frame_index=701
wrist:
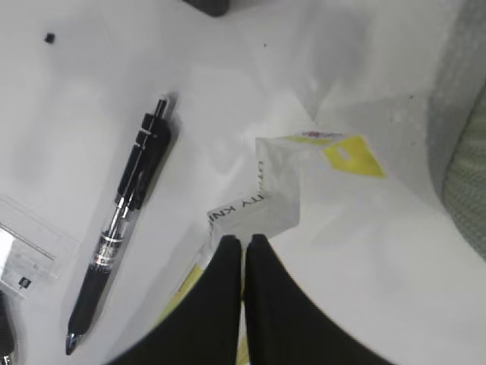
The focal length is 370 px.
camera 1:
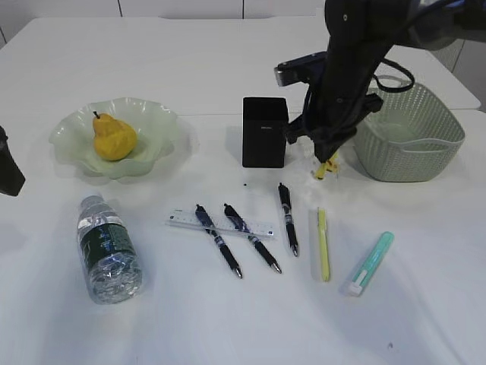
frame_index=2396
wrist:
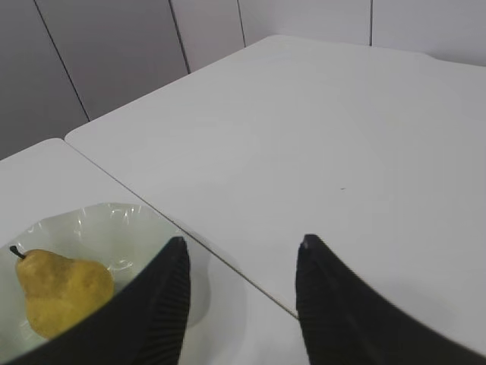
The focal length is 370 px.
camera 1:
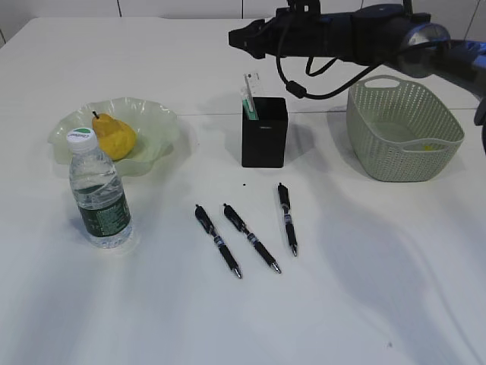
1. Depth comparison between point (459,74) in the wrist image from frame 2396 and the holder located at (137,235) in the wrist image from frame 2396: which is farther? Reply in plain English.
I think point (459,74) in the wrist image from frame 2396.
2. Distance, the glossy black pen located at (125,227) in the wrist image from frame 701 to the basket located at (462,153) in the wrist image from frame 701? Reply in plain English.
Around 18.3 cm.
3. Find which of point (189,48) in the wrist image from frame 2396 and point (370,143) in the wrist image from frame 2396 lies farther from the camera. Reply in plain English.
Point (189,48) in the wrist image from frame 2396 is more distant.
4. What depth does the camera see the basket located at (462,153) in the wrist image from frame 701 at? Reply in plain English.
That's 19.9 cm.
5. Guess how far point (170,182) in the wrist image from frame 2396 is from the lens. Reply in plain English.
Roughly 53.3 cm.
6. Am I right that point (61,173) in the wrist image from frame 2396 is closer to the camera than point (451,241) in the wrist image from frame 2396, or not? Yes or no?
no
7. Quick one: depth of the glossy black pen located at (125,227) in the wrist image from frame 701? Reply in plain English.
Approximately 19.8 cm.
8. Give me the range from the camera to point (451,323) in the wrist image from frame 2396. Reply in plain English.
The camera is 30.7 cm from point (451,323) in the wrist image from frame 2396.
